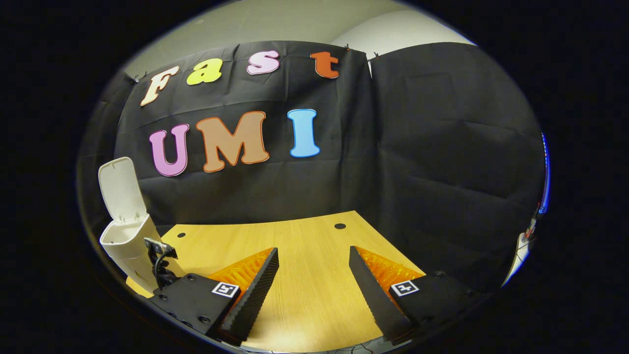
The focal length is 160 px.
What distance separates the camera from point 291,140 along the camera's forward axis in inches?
31.53

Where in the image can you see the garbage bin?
(128, 246)

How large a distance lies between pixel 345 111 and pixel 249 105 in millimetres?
547

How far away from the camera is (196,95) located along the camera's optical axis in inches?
22.43

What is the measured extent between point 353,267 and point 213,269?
0.54 m

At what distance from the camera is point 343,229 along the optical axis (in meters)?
0.74

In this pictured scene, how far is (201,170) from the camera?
27.41 inches

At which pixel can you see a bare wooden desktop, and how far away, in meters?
[304,246], 0.616 meters

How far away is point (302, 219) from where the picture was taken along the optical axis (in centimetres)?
87.6

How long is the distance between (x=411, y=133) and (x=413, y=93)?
276 millimetres

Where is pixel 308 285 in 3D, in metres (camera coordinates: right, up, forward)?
(-0.003, -0.305, 0.396)

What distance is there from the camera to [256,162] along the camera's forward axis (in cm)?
77.6

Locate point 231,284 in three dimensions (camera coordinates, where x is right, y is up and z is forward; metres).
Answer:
(-0.047, -0.063, 0.074)

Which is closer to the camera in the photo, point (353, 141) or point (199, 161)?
point (199, 161)

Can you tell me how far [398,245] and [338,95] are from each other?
1127 mm

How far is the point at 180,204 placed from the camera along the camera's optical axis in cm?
69.4

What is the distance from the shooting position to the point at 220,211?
782 mm

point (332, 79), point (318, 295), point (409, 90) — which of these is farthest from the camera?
point (332, 79)

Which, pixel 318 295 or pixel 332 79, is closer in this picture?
pixel 318 295
